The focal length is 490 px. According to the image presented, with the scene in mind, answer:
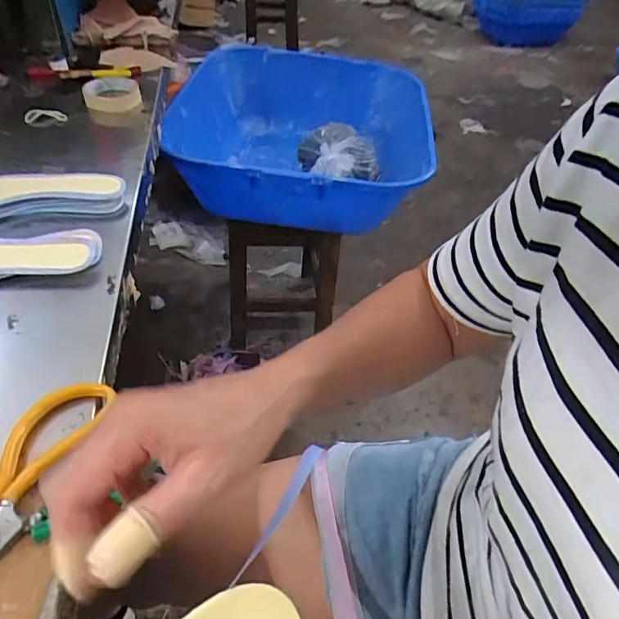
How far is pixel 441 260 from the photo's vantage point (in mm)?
356

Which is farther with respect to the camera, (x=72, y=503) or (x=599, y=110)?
(x=599, y=110)

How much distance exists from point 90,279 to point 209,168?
363mm

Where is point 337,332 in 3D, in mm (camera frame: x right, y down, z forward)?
(19, 15, 323)

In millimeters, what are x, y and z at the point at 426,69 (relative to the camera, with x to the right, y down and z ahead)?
(515, -1053, 2129)

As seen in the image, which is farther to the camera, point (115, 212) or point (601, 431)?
point (115, 212)

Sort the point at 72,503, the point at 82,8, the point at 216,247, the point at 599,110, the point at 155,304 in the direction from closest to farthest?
1. the point at 72,503
2. the point at 599,110
3. the point at 82,8
4. the point at 155,304
5. the point at 216,247

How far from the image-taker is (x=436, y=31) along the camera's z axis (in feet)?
7.732

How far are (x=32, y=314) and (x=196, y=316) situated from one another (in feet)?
3.525

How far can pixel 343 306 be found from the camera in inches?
76.39

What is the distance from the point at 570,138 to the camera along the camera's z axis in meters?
0.244

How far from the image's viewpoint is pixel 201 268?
1614 millimetres

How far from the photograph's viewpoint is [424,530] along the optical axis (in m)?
0.416

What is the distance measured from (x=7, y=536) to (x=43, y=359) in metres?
0.156

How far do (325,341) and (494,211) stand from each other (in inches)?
5.37

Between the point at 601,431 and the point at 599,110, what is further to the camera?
the point at 599,110

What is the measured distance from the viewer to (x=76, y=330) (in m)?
0.432

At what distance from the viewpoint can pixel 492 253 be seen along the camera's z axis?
30.6 centimetres

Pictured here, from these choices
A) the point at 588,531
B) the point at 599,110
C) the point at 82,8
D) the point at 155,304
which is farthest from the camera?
the point at 155,304

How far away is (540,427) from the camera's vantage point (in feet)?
0.697

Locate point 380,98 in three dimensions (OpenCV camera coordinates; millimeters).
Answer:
(161, -479, 1104)

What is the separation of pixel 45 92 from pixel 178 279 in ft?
2.822

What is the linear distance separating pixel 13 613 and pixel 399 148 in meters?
0.976
